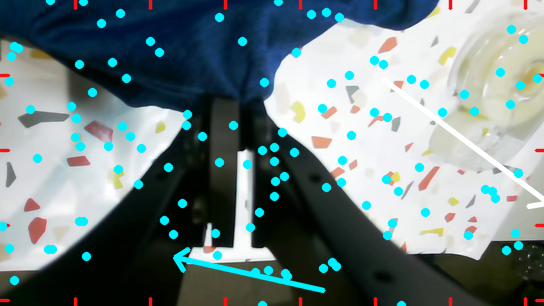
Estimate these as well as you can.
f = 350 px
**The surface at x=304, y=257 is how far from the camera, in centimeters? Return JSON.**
{"estimate_cm": 7.6}

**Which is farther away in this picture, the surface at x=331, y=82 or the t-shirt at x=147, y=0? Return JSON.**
{"estimate": "surface at x=331, y=82"}

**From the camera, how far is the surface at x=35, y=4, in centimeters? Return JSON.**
{"estimate_cm": 11.6}

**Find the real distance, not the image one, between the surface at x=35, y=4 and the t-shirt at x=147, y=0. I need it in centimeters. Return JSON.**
{"estimate_cm": 4.1}

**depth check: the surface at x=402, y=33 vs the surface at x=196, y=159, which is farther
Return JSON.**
{"estimate": "surface at x=402, y=33"}

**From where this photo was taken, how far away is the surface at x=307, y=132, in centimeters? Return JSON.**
{"estimate_cm": 20.4}

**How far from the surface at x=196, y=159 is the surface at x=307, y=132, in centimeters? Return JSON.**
{"estimate_cm": 12.2}

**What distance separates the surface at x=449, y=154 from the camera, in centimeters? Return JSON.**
{"estimate_cm": 24.0}

